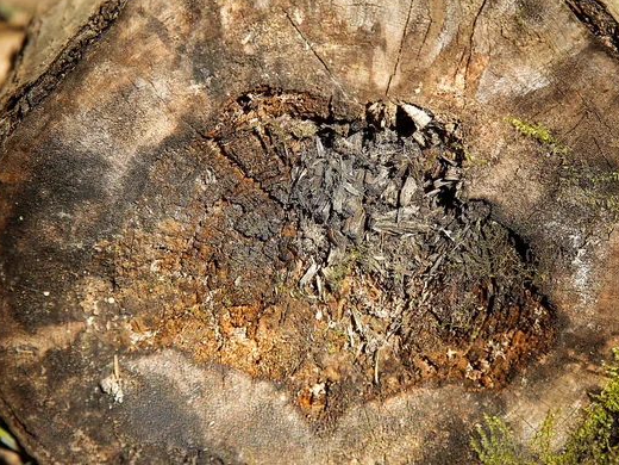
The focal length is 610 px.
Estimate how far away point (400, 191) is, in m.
0.309
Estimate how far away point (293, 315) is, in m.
0.308
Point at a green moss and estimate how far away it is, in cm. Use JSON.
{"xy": [602, 417], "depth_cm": 28.9}
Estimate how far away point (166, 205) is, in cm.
27.8
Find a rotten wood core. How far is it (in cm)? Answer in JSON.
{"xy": [326, 256], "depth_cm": 31.5}
